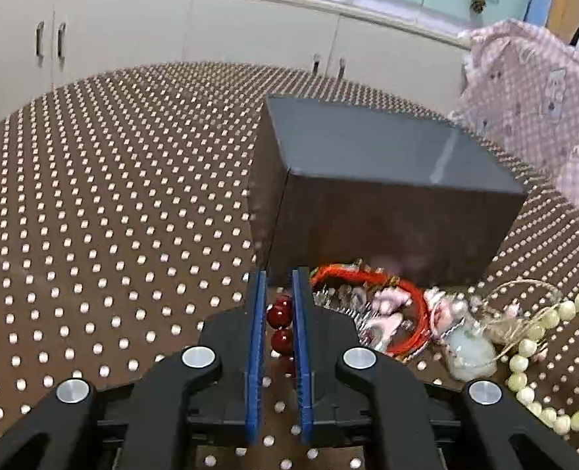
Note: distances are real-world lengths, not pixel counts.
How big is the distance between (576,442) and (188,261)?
0.733ft

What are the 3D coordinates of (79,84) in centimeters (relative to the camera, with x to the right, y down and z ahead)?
(-21.4, -14.7, 35.3)

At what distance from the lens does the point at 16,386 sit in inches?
4.86

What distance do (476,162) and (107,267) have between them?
20.8 centimetres

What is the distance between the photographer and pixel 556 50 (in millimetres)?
891

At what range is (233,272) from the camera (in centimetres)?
20.4

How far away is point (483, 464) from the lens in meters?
0.052

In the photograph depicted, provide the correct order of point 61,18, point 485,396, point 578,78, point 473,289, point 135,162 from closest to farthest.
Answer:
point 485,396 < point 473,289 < point 135,162 < point 578,78 < point 61,18

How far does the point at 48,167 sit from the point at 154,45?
0.814 metres

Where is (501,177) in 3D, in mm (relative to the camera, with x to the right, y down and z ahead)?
(119, -29, 206)

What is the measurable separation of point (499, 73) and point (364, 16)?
16.40 inches

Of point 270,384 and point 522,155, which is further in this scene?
point 522,155

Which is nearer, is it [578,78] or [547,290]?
[547,290]

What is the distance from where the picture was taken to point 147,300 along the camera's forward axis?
0.581 ft

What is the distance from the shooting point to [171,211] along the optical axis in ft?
0.759

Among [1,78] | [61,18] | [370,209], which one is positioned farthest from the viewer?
[1,78]

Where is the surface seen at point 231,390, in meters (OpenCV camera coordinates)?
(-0.011, 0.030, 0.073)

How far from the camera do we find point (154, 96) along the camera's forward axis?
360 mm

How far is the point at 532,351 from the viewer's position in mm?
177

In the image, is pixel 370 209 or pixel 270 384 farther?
pixel 370 209

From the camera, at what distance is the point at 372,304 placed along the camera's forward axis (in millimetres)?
194

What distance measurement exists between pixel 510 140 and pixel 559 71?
23.8 centimetres

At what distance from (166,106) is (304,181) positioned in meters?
0.235
